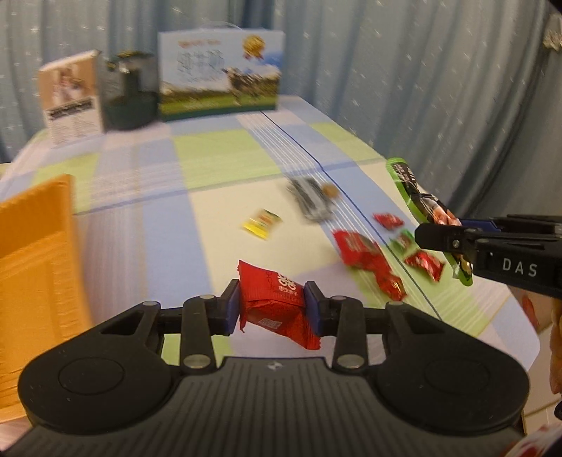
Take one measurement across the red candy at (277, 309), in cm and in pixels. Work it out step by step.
Actual size ≈ 3.2 cm
Edges: (271, 331), (287, 278)
Size in the image = sqrt((287 - 271)^2 + (331 - 278)^2) = 55 px
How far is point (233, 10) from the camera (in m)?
0.523
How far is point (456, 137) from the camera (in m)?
0.859
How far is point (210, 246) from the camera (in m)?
0.286
